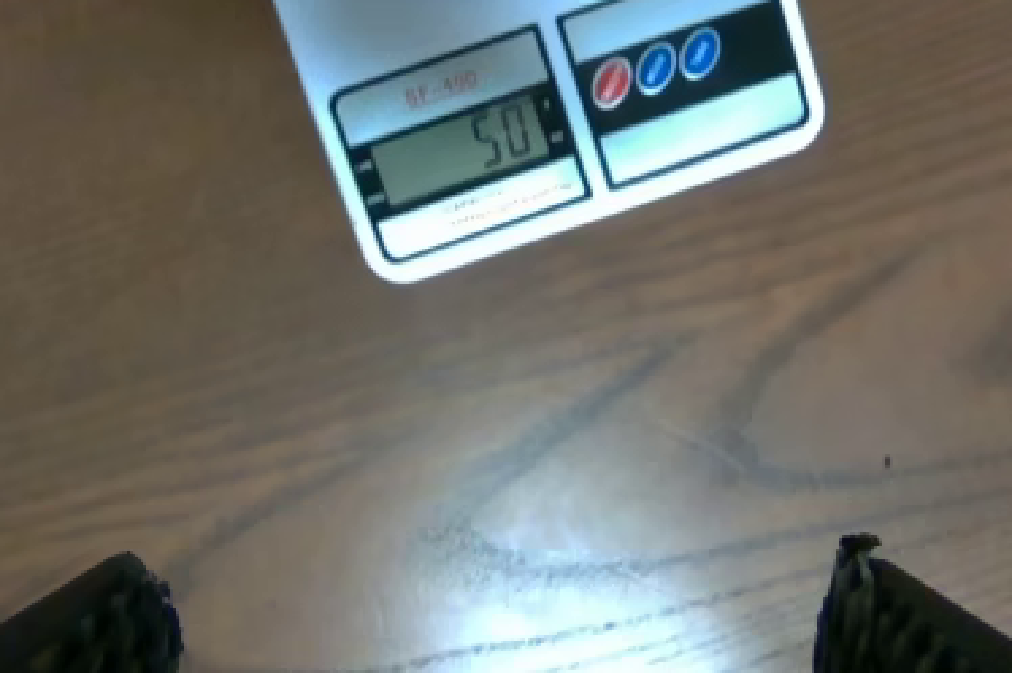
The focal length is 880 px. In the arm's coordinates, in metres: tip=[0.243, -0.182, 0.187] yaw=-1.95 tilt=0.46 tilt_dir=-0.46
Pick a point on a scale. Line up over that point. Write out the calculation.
Scale: at (537, 95)
Spot straight below the gripper: (473, 404)
Gap right in the picture ~ 0.019 m
Gap up in the picture ~ 0.097 m
Picture right, in the arm's axes = (cos(yaw), sin(yaw)) = (cos(-1.95), sin(-1.95)) = (-0.370, -0.929)
Picture up, in the arm's axes = (-sin(yaw), cos(yaw)) = (0.929, -0.370)
Move = gap right * picture right + gap up * picture up = 0.019 * (-0.370, -0.929) + 0.097 * (0.929, -0.370) = (0.083, -0.054) m
New position = tip + move = (0.243, -0.182) + (0.083, -0.054) = (0.326, -0.236) m
Distance to move = sqrt(0.083**2 + (-0.054)**2) = 0.099 m
Lined up to begin with (within 0.02 m)? 0.099 >= 0.02, so no
